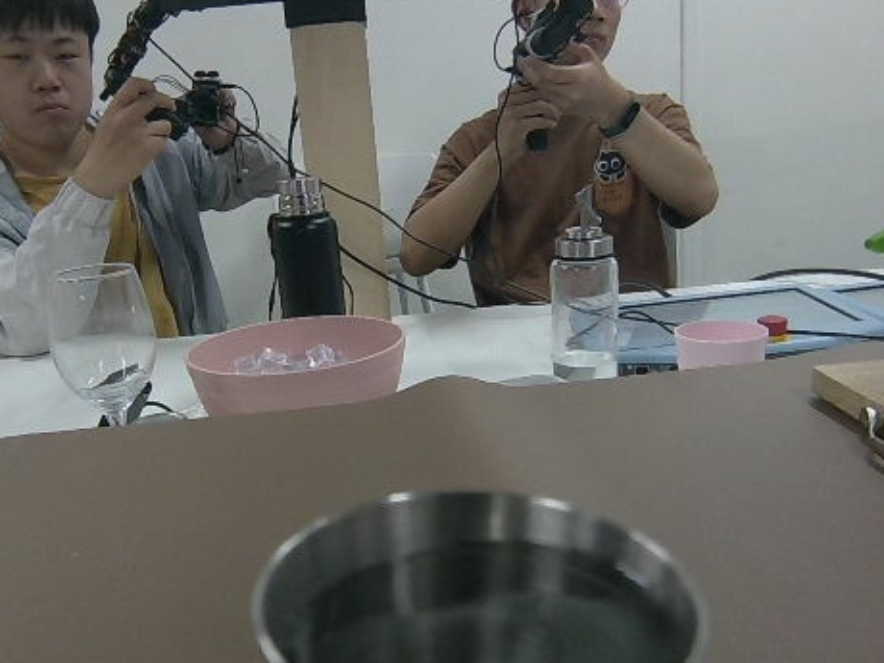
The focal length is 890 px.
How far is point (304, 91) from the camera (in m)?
1.118
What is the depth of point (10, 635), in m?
0.356
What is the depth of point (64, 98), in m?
1.341
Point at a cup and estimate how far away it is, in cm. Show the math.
Location: (702, 341)
Edges: (677, 346), (767, 338)
Span in pixels = sqrt((767 - 677)^2 + (346 - 338)^2) = 90 px
Actual span ≈ 7.2 cm
Depth = focal length * actual span / span in pixels = 890 * 7.2 / 90 = 71.2 cm
